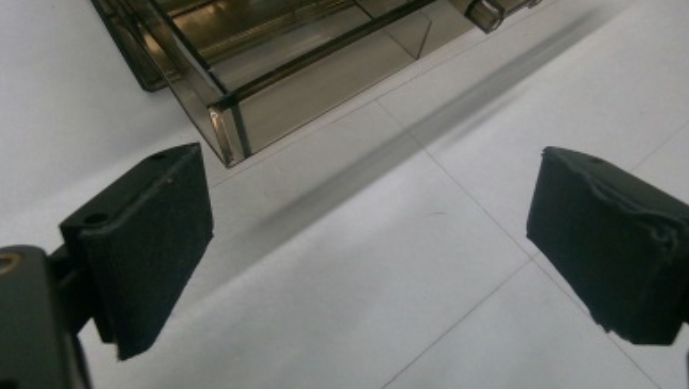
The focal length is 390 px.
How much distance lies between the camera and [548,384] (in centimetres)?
12.0

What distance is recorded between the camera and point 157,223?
0.242 ft

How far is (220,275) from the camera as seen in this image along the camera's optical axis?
5.15 inches

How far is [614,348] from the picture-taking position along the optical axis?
12.6 centimetres

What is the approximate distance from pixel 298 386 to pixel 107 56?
0.544ft

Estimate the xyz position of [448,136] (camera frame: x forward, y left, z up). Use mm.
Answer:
(167, -45, 25)

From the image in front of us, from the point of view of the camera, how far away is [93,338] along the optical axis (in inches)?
4.54

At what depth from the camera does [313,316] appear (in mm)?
126

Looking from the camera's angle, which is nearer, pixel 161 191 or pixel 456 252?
pixel 161 191

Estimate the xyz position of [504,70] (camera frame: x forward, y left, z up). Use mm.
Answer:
(188, -77, 60)

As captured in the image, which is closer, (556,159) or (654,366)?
(556,159)

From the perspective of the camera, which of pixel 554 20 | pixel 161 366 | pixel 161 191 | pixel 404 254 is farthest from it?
pixel 554 20

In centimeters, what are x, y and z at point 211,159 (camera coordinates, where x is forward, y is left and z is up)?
(15.4, 5.3, 1.4)

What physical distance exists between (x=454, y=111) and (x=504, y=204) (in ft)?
0.16

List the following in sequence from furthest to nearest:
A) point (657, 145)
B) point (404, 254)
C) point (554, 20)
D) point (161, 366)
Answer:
point (554, 20), point (657, 145), point (404, 254), point (161, 366)

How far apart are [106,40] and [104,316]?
16.5 cm

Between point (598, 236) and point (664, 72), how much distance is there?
18.4 cm

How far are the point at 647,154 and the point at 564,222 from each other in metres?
0.13

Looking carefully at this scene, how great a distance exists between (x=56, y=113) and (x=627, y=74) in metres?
0.26

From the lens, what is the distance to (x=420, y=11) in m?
0.12

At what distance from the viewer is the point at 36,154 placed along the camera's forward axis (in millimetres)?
150

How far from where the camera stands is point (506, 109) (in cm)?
17.6

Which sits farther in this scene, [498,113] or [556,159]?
[498,113]
